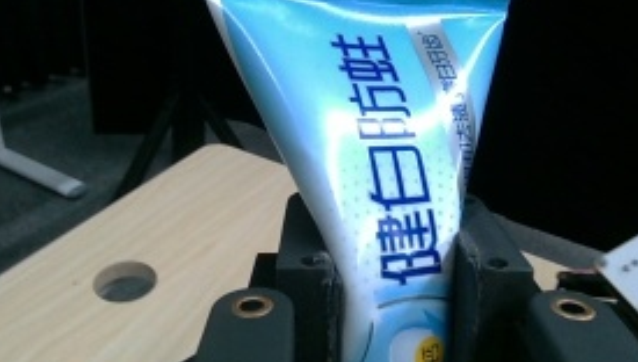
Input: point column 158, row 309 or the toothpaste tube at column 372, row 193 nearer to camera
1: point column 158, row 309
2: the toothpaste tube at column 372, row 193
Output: 2
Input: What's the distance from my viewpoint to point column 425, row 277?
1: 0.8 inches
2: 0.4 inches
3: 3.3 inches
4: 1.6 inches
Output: 3
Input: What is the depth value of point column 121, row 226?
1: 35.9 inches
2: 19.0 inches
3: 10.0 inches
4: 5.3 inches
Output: 2
